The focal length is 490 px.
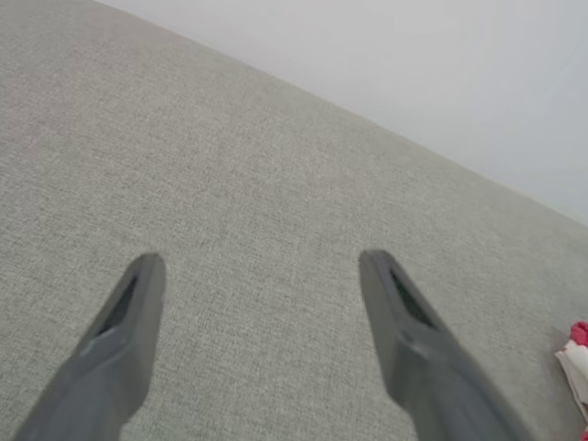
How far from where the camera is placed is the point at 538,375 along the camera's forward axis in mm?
263

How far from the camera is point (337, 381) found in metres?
0.223

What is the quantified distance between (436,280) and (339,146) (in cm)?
12.3

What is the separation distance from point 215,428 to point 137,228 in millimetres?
102

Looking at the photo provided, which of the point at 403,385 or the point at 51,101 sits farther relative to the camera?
the point at 51,101

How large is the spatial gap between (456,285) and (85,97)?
0.257 metres

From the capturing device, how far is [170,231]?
24.6 cm

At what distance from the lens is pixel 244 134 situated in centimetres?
32.6

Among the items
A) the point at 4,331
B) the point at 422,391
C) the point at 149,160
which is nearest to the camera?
the point at 422,391

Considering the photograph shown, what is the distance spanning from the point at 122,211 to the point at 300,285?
0.098 m

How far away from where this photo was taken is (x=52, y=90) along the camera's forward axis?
11.76 inches

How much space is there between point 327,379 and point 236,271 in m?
0.066

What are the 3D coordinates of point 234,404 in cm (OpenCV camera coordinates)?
(-2.4, 7.5, 20.1)

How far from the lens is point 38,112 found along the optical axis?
0.279 m

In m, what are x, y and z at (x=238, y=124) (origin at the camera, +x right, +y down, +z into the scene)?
(-0.038, -0.066, 0.334)

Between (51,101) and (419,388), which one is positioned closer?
(419,388)

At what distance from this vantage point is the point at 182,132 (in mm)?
307

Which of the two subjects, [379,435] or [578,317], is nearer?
[379,435]

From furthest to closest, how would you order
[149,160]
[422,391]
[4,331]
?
[149,160]
[4,331]
[422,391]

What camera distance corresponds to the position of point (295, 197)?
0.294 metres

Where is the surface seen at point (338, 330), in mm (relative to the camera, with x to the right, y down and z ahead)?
(22, 53, 240)

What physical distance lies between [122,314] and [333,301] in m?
0.173

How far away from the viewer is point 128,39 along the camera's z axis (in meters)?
0.376
